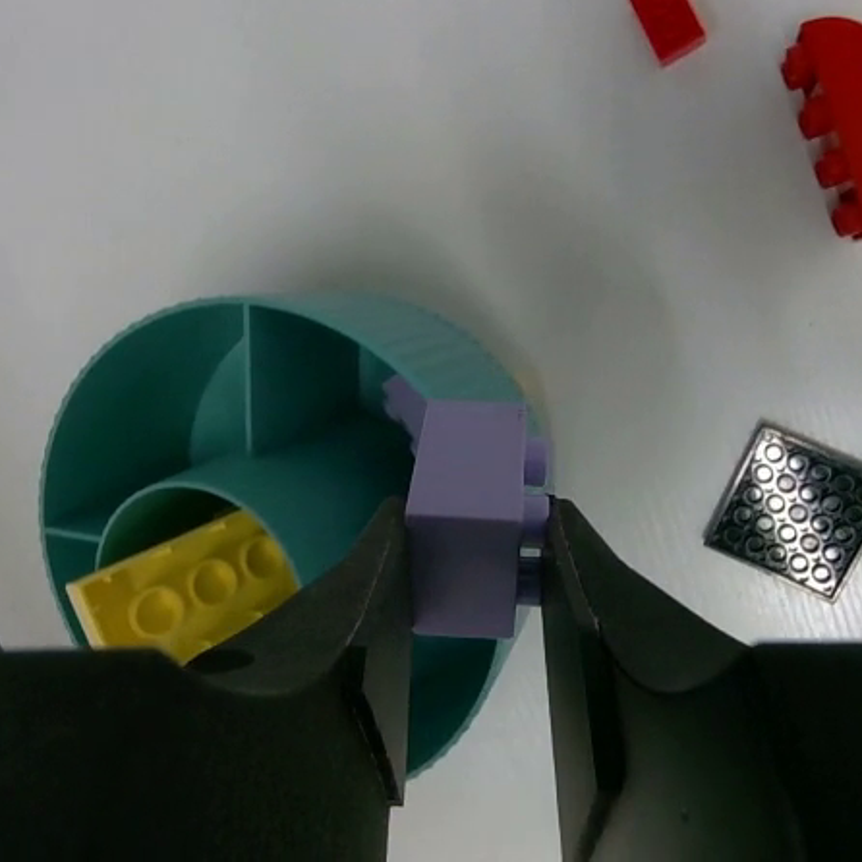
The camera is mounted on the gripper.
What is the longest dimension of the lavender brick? Approximately 4.4 cm.
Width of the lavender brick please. My estimate is 1.9 cm.
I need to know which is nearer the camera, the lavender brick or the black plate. That would be the lavender brick.
